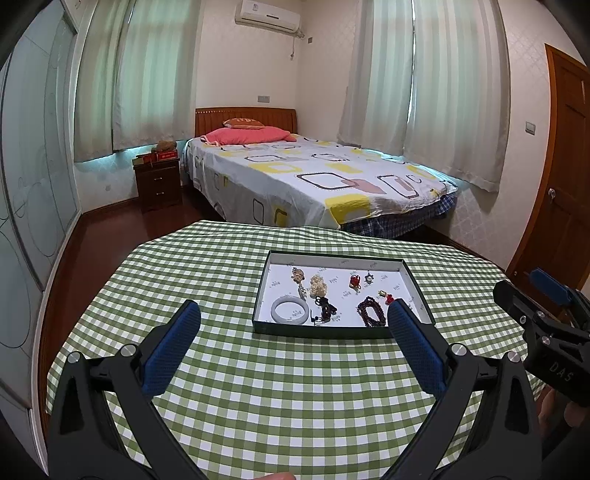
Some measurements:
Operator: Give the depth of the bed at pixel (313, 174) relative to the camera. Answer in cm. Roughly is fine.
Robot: 101 centimetres, roughly.
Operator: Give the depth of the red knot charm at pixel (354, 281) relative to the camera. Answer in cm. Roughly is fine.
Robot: 47 centimetres, roughly.
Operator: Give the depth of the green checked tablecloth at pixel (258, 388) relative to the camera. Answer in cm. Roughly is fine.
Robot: 27 centimetres, roughly.
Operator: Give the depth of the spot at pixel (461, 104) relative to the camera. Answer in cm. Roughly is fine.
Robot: 111 centimetres, roughly.
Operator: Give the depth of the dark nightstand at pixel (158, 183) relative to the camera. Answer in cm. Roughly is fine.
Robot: 180 centimetres, roughly.
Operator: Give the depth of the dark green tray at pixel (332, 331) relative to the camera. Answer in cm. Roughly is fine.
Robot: 34 centimetres, roughly.
